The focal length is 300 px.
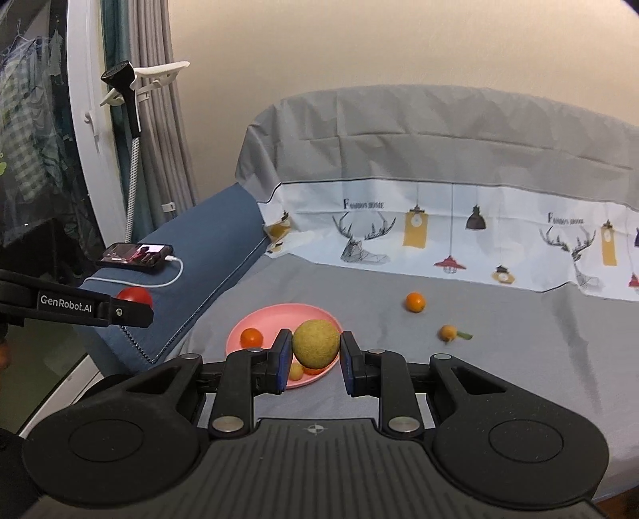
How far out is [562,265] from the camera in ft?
1.802

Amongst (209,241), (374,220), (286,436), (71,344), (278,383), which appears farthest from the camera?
(71,344)

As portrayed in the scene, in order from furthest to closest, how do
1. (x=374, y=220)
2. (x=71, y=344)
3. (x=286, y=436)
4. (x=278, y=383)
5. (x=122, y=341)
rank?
1. (x=71, y=344)
2. (x=374, y=220)
3. (x=122, y=341)
4. (x=278, y=383)
5. (x=286, y=436)

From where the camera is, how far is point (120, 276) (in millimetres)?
442

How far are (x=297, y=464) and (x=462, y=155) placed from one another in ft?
2.735

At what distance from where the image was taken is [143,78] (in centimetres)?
68.9

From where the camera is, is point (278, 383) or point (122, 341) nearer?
point (278, 383)

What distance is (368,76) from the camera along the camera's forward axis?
2.663ft

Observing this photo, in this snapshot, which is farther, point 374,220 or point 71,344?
point 71,344

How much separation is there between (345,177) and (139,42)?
37.73 inches

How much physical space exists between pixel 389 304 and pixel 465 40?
0.856 m

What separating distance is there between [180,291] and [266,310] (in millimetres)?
167

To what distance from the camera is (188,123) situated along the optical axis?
107.6 centimetres

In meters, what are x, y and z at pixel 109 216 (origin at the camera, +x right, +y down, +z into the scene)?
(-0.891, -0.220, 1.047)

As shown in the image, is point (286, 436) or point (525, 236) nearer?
point (286, 436)

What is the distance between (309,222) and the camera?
881 millimetres

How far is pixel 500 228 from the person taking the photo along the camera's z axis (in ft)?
2.238

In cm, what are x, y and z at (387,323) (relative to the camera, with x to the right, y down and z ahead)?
(13.1, 10.4, 54.1)

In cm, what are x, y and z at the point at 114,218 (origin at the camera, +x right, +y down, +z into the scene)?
(-87.5, -21.7, 106.7)

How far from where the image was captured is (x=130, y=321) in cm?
17.4

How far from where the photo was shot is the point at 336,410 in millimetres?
389

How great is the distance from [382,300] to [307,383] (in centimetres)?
25.9

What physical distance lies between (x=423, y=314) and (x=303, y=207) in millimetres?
482
